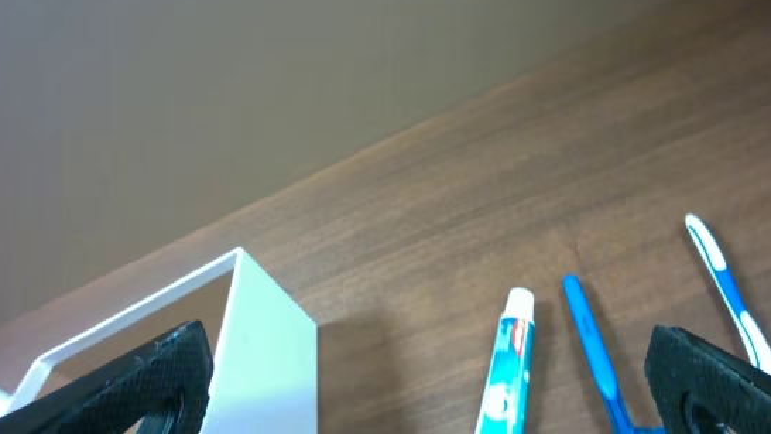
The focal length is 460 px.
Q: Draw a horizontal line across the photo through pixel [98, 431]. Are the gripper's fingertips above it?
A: Yes
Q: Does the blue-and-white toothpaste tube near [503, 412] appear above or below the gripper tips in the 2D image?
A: Below
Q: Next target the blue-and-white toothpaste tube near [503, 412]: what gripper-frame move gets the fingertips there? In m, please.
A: 0.034 meters to the right, 0.149 meters down, 0.103 meters forward
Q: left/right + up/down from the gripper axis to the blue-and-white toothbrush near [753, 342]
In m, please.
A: 0.157 meters to the right, 0.099 meters down
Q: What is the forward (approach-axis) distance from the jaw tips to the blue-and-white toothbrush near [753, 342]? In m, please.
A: About 0.103 meters
